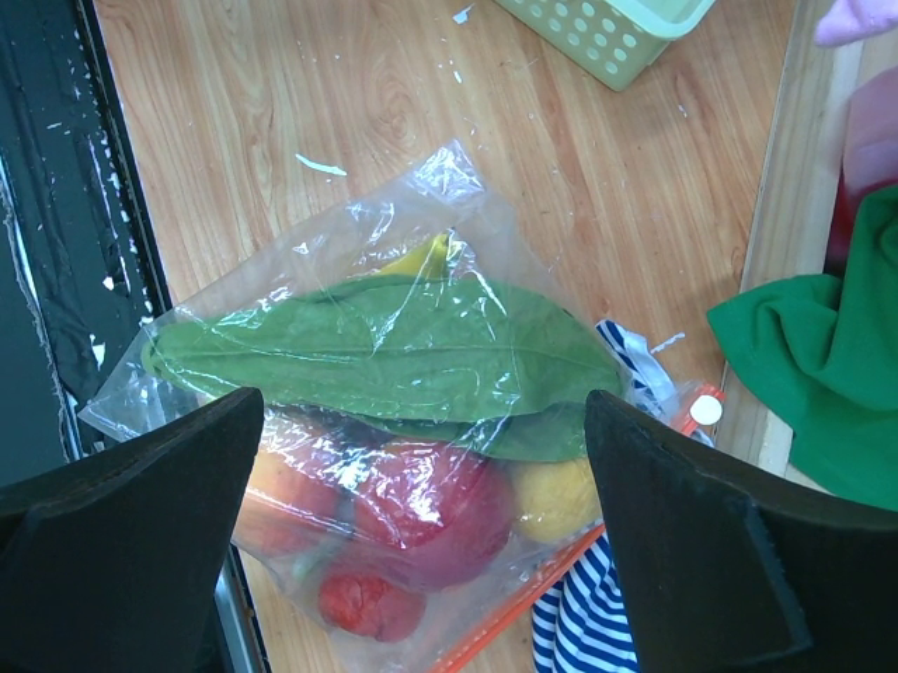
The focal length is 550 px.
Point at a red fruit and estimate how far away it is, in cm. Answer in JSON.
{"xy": [359, 603], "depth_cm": 27.3}
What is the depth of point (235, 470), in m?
0.132
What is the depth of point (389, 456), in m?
0.247
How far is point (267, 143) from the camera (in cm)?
34.4
